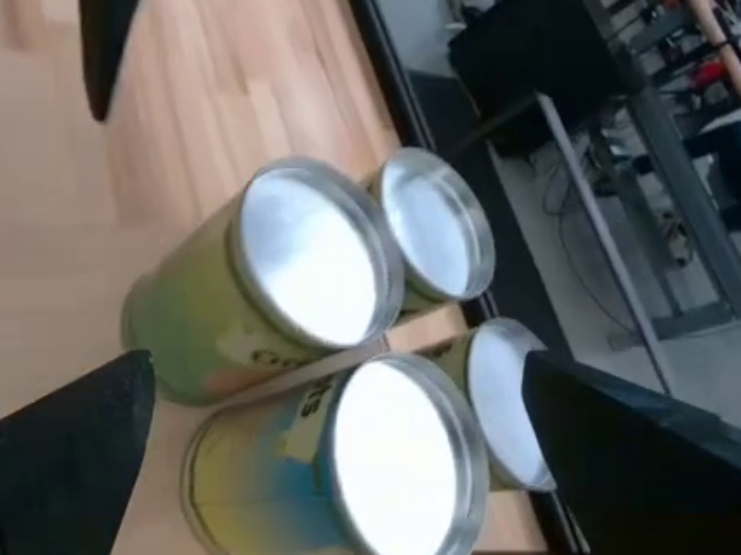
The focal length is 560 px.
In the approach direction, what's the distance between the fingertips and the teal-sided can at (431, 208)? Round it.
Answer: Still 5 inches.
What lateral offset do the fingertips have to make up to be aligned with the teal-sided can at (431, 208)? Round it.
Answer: I'd say 2 inches to the right.
